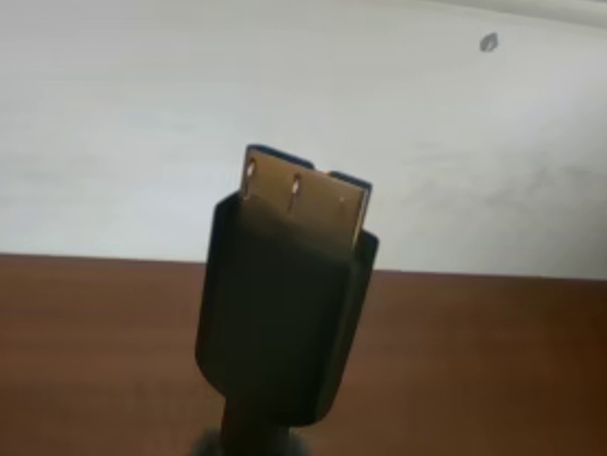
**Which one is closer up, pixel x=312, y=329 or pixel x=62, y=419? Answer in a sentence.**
It looks like pixel x=312, y=329 is nearer.

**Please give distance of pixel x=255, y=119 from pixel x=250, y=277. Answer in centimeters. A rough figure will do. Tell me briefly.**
About 58 cm.

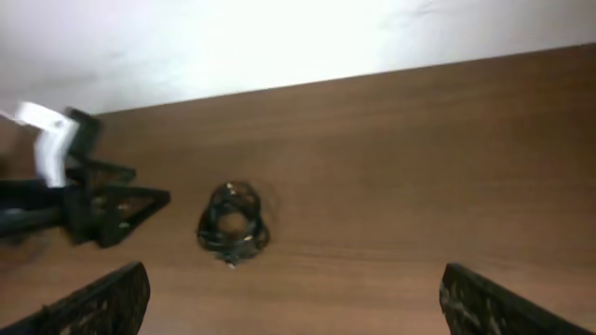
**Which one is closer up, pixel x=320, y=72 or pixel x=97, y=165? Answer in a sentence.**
It looks like pixel x=97, y=165 is nearer.

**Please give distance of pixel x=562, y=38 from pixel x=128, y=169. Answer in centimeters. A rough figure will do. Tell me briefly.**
About 80 cm.

